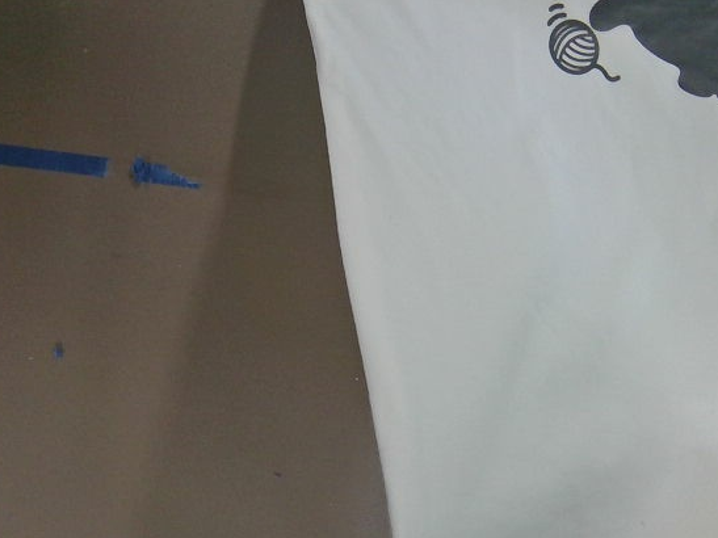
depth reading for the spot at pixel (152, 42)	30.6 centimetres
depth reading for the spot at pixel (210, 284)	32.6 centimetres
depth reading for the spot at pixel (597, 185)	34.7 centimetres
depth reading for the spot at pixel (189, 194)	31.8 centimetres
